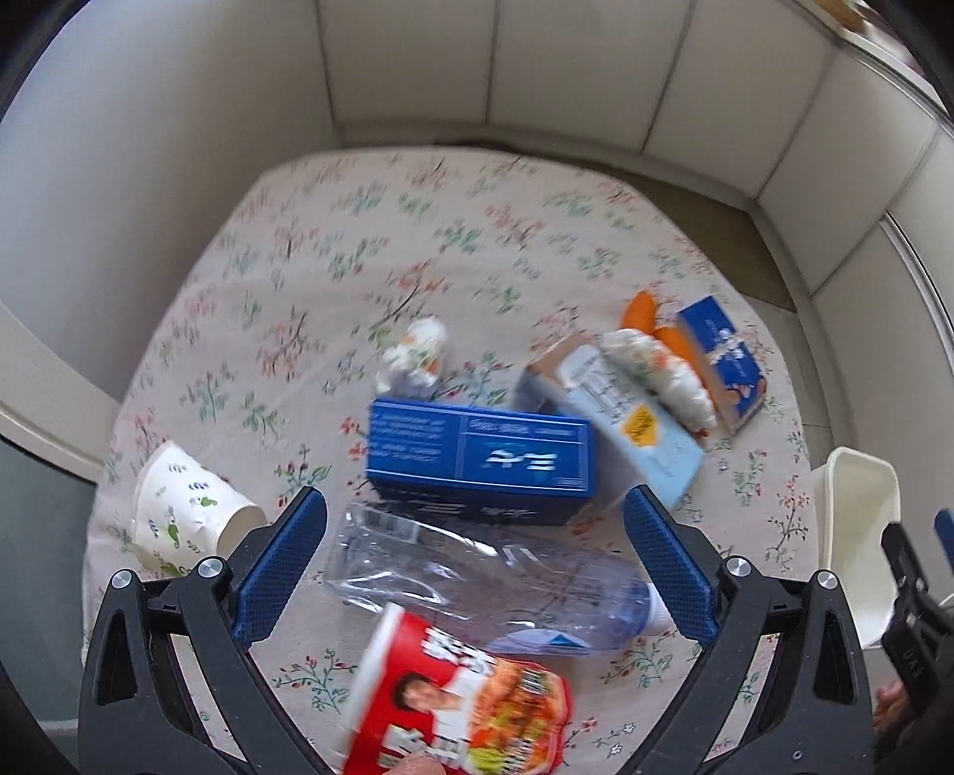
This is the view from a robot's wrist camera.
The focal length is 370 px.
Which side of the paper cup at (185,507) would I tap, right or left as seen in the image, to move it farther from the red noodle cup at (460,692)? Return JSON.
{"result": "right"}
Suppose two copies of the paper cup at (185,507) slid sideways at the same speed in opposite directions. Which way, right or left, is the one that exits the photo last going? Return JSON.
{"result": "right"}
